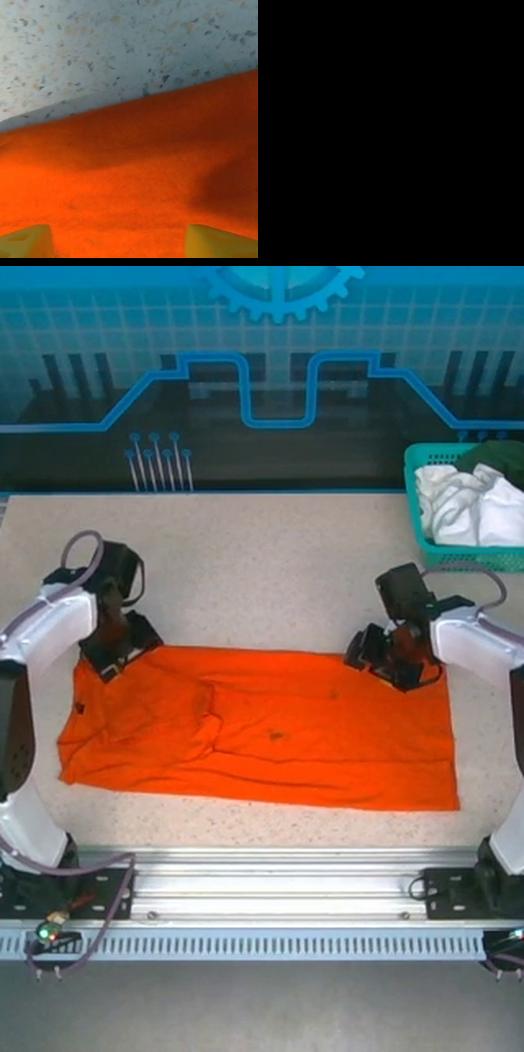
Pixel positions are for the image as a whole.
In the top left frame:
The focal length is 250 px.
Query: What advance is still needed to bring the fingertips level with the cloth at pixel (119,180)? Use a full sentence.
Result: In the pointing direction, the distance still to close between the jaws and the cloth at pixel (119,180) is 2.7 centimeters.
